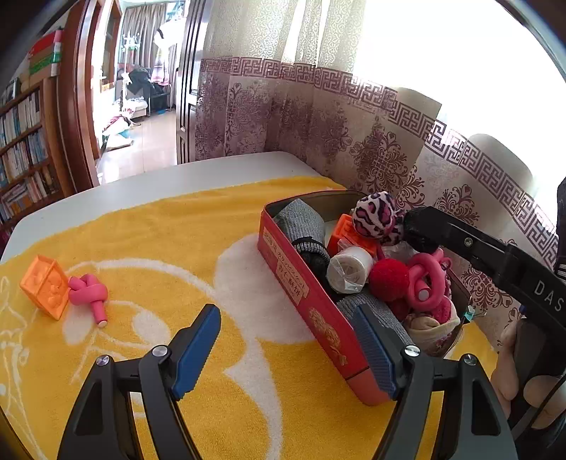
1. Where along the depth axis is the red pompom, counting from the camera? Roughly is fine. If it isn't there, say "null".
0.18 m
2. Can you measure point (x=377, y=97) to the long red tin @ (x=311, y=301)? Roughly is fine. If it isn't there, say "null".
0.38 m
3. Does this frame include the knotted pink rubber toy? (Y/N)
Y
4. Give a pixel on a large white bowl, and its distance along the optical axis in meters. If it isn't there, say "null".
null
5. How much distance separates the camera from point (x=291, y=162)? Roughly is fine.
0.50 m
